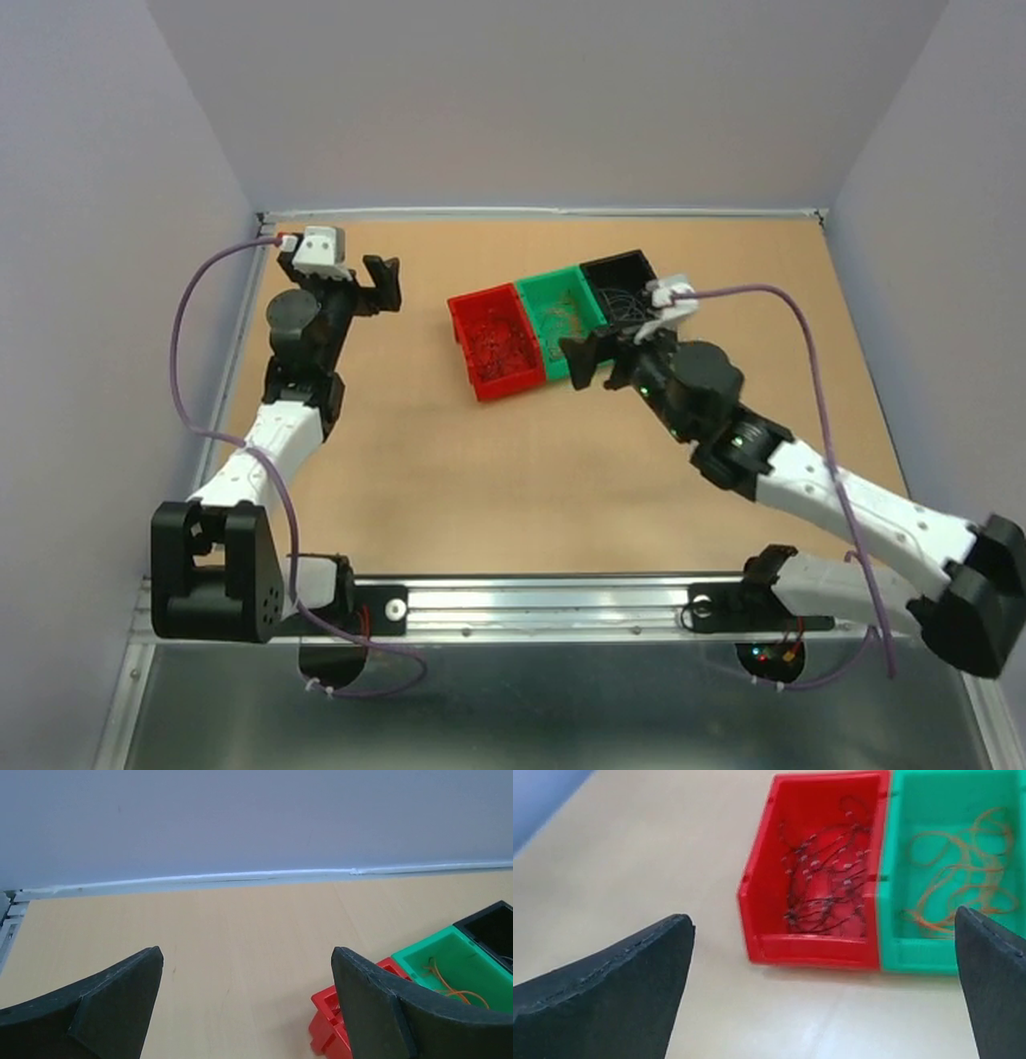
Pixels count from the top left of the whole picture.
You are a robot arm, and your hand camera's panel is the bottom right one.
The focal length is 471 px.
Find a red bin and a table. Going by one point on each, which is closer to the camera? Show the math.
Red bin: pixel (807, 945), depth ≈ 39.5 cm
Table: pixel (694, 812), depth ≈ 57.9 cm
Compare the depths: 39.5 < 57.9
Answer: red bin
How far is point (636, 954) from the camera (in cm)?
10.8
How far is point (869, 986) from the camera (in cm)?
40.1
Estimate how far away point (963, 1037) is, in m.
0.361
